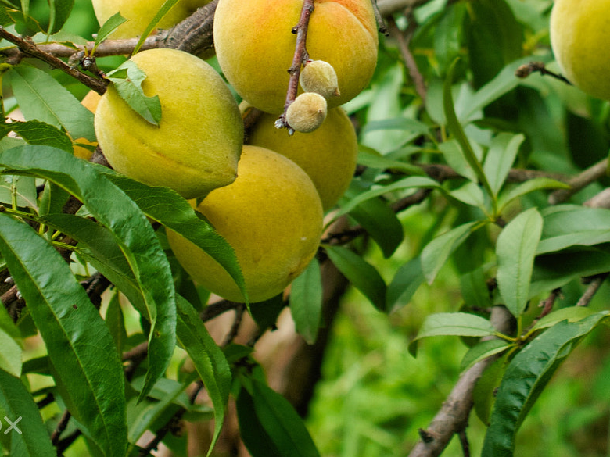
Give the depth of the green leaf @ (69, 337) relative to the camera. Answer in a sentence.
By my estimate, the green leaf @ (69, 337) is 407 millimeters from the camera.
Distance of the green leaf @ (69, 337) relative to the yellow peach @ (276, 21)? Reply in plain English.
Straight-line distance, the yellow peach @ (276, 21) to the green leaf @ (69, 337): 139 millimeters.
